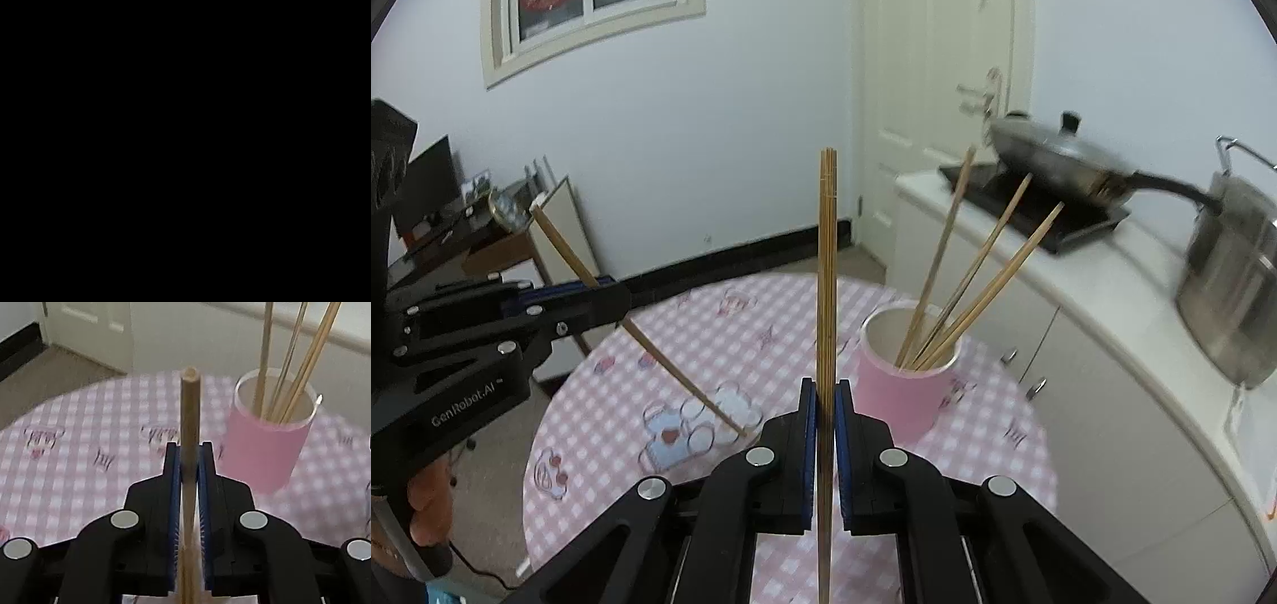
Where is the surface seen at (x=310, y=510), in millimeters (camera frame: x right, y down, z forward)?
(133, 67, 355)

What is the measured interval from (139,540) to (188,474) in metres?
0.042

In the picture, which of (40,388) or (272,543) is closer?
(272,543)

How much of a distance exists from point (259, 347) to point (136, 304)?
262mm

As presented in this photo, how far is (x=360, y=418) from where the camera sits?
55.9 cm

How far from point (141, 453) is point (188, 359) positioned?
32.4 cm

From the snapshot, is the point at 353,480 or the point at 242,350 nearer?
the point at 353,480

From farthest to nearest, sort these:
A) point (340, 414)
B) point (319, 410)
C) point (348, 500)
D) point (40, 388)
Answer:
point (40, 388)
point (340, 414)
point (319, 410)
point (348, 500)

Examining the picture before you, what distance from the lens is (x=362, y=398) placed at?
53.0 cm

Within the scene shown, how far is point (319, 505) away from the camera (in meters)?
0.358

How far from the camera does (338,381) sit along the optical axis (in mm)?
532

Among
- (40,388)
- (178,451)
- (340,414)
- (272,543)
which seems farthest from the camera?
(40,388)

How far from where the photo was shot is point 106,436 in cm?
41.5

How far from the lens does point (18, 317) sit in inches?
61.14

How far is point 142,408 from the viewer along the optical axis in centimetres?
44.8

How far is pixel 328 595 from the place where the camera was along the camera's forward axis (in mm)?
73

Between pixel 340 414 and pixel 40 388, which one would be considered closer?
pixel 340 414

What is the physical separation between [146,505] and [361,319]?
0.566m

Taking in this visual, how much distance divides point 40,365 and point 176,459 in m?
1.720

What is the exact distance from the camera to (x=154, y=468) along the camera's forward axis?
0.387 meters

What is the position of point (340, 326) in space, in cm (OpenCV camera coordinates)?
(24.9, -19.0, 48.4)

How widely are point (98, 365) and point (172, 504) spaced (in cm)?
164.8

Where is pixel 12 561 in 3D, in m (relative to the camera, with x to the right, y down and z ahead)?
(-0.038, 0.027, 0.069)
